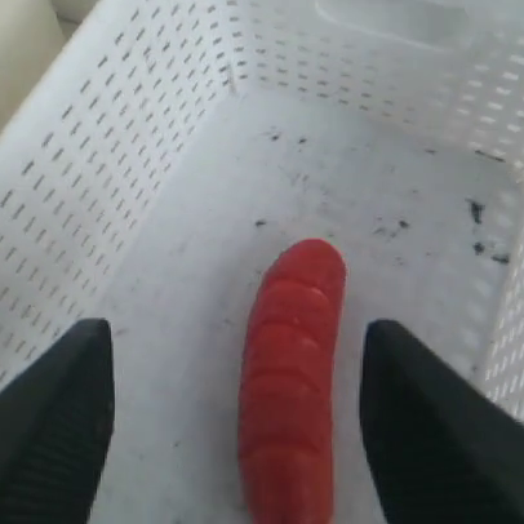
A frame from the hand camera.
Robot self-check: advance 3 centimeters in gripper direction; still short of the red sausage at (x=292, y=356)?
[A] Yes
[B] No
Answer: A
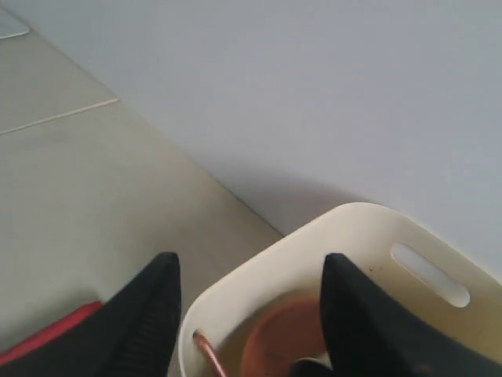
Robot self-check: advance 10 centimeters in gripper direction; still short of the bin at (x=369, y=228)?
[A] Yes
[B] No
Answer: A
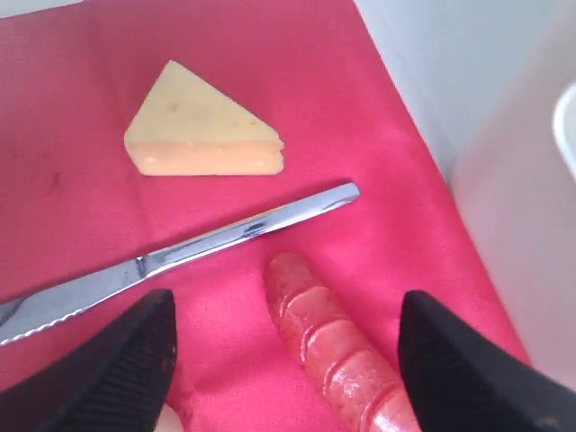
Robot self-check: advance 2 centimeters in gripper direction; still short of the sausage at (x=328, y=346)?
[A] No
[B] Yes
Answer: B
